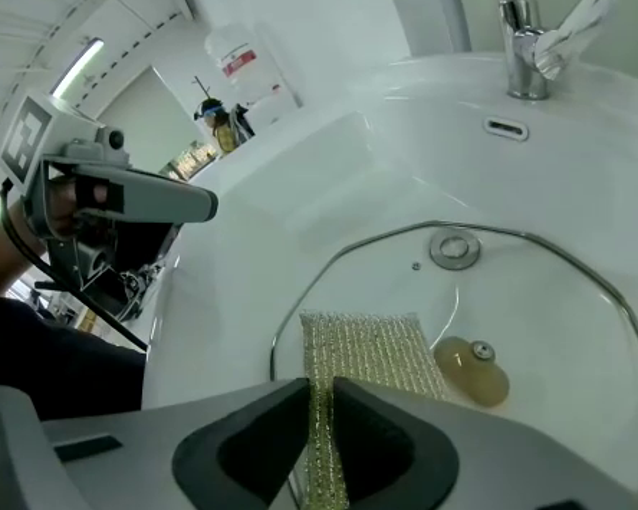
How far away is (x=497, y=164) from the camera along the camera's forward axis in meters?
0.200

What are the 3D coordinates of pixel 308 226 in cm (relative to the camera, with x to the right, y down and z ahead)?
(-2.0, -5.3, 39.5)

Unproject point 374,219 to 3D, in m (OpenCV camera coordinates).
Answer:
(0.089, -0.059, 0.344)

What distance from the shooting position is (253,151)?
0.459m

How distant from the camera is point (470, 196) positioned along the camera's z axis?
0.255 meters

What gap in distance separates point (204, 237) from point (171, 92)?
415.8cm

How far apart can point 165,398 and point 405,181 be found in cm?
41.9

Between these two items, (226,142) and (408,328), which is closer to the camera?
(408,328)

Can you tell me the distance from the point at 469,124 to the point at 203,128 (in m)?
3.995

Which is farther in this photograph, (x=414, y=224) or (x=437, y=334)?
(x=414, y=224)

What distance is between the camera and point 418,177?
0.339 meters

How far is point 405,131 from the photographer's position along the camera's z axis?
1.058 ft

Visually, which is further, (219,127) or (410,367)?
(219,127)

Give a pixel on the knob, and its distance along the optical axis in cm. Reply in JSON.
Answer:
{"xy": [474, 368], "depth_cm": 13.1}

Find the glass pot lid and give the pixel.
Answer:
(549,379)

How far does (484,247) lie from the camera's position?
22.6 centimetres

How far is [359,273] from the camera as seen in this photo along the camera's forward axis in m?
0.291

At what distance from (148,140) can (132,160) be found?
487mm

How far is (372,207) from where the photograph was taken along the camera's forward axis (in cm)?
36.0
